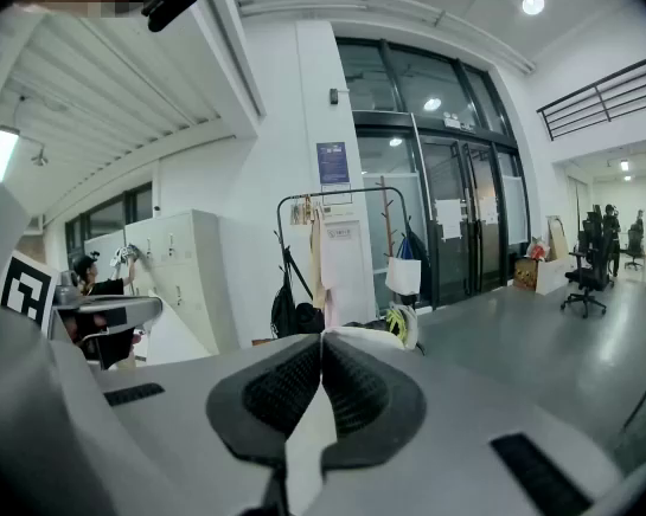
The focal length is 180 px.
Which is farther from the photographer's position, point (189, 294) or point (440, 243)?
point (440, 243)

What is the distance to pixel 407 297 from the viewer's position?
1.445m

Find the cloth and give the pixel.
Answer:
[308, 447]

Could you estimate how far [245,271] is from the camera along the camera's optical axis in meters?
1.806

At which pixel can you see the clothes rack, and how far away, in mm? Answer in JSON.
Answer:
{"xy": [341, 251], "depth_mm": 1863}

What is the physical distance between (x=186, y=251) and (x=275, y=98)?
1.892m

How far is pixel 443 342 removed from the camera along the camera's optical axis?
5.401 ft

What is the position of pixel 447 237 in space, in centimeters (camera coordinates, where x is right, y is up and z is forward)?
(179.8, 28.2, 227.7)

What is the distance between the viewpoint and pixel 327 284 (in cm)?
118.9

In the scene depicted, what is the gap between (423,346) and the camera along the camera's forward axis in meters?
1.685

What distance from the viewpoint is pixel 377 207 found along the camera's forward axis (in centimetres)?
216.3

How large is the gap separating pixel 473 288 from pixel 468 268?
14.39 inches

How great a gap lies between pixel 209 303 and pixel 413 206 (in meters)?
2.632

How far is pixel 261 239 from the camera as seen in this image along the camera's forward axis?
5.819 ft

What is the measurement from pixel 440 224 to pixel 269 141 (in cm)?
243.8

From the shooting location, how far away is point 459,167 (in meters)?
2.169

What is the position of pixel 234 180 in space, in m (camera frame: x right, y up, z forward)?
(-0.943, 0.812, 1.680)

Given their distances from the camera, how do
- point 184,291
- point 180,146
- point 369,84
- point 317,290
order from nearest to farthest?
point 317,290
point 184,291
point 180,146
point 369,84

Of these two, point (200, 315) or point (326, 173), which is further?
point (326, 173)
